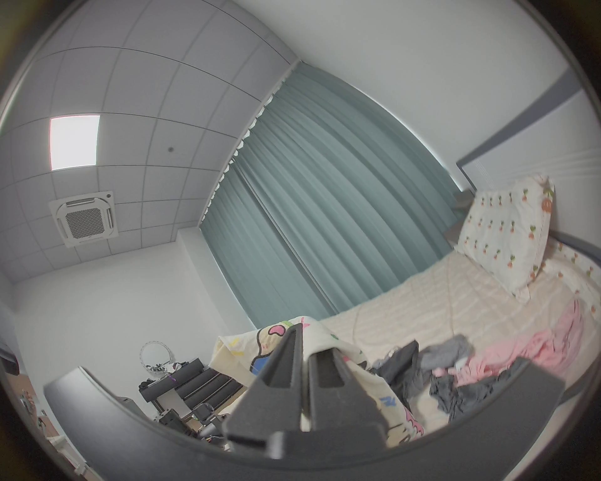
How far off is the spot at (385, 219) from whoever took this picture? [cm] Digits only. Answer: 132.3
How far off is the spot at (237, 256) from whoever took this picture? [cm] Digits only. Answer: 248.8
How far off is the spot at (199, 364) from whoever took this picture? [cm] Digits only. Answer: 170.8
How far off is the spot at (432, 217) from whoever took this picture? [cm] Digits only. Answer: 114.6
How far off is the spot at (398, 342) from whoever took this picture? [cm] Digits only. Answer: 57.7
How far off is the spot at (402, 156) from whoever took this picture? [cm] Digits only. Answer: 115.2
